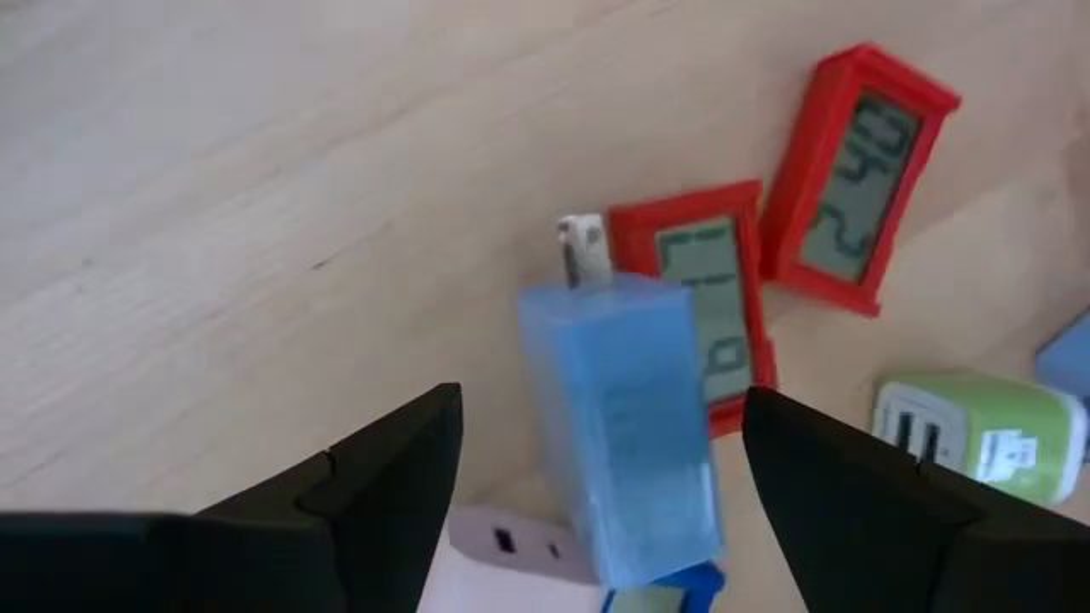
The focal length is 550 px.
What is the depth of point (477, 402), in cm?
14.0
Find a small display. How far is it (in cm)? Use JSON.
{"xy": [876, 147], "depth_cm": 14.5}
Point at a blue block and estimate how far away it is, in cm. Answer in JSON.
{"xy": [607, 334], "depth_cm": 9.8}
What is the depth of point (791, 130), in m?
0.150
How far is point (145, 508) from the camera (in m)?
0.125
